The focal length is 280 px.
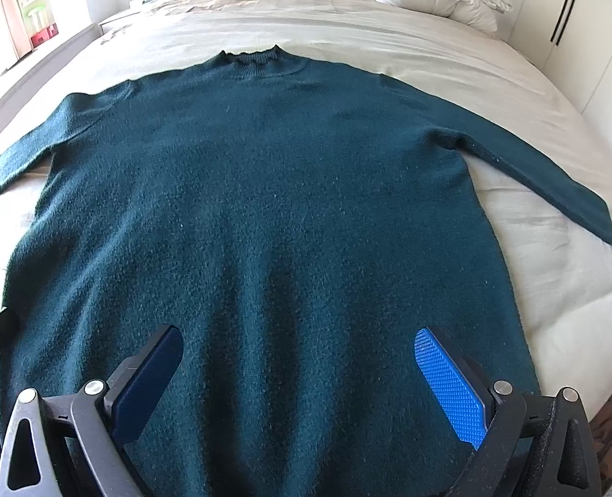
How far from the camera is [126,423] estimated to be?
0.060m

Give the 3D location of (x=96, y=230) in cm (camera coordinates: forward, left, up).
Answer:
(22.2, 20.2, 1.9)

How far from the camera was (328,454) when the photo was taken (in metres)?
0.145

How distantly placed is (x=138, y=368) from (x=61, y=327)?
0.183m

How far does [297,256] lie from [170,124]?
0.239m

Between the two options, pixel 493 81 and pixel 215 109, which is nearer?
pixel 215 109

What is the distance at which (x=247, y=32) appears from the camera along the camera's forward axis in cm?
52.0

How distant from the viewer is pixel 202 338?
0.183 m

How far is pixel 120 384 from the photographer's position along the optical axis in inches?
2.60

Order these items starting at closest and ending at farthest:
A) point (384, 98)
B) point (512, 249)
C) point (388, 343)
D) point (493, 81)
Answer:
1. point (388, 343)
2. point (512, 249)
3. point (384, 98)
4. point (493, 81)

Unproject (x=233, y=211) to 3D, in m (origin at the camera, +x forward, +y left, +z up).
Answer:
(0.244, 0.063, 0.033)

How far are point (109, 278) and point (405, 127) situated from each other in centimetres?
36.6

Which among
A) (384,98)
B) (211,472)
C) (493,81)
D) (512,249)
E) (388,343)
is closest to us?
(211,472)

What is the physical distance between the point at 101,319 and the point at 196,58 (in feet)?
1.623

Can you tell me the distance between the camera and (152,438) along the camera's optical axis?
142 mm

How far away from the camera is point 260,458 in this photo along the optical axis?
0.470 feet

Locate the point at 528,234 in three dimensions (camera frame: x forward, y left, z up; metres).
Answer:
(0.282, -0.284, 0.020)

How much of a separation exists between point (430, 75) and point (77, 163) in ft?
2.065

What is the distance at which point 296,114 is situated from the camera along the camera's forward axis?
0.321 meters

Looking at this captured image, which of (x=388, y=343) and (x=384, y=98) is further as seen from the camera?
(x=384, y=98)

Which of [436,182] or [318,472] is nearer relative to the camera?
[318,472]

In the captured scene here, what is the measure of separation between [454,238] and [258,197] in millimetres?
190

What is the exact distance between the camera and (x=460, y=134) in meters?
0.318
